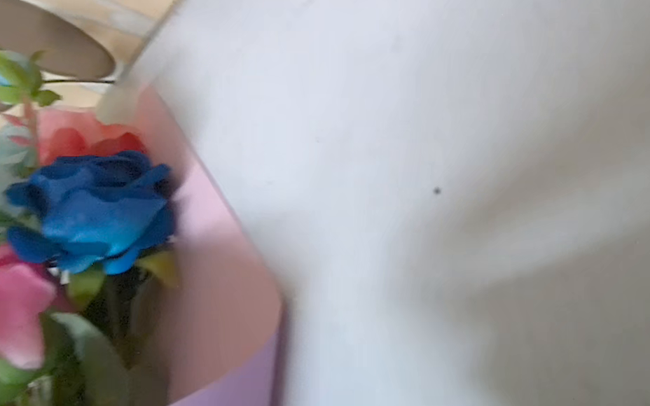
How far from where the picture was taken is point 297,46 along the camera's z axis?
0.171m

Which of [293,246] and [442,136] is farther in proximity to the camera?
[293,246]

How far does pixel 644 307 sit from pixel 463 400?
0.148 feet

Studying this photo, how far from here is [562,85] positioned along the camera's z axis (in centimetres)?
9.8

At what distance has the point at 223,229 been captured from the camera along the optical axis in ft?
0.660

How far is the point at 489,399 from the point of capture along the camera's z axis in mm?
106

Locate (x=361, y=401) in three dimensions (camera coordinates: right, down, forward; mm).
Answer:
(11, 53, 136)

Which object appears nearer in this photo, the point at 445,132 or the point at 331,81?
the point at 445,132

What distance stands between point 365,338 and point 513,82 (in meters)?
0.076

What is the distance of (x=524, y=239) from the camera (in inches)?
4.02

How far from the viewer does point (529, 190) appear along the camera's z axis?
0.335ft

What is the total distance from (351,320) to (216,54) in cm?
13.6

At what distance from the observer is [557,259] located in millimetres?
97

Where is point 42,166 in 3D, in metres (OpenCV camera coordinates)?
(-0.129, -0.016, 0.223)

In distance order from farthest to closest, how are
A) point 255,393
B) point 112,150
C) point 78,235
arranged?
point 112,150, point 78,235, point 255,393

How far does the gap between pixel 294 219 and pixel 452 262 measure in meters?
0.066

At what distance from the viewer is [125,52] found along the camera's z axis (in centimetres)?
35.2

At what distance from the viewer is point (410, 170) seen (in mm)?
128

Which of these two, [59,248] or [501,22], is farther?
[59,248]

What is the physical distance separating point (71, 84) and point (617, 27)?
0.397 meters

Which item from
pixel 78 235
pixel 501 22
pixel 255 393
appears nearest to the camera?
pixel 501 22

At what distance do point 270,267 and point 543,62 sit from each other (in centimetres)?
11.2

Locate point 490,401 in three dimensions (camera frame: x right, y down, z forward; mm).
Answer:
(38, 42, 106)
